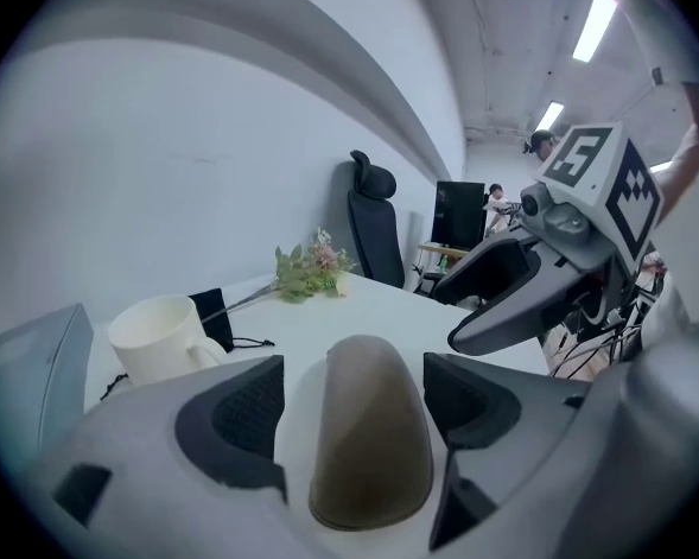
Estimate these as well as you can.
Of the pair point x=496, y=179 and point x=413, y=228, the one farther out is point x=496, y=179.
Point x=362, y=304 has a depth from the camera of 13.7 inches.
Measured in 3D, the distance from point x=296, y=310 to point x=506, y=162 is 166.5 inches.
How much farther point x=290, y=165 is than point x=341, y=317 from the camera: 6.3 inches.
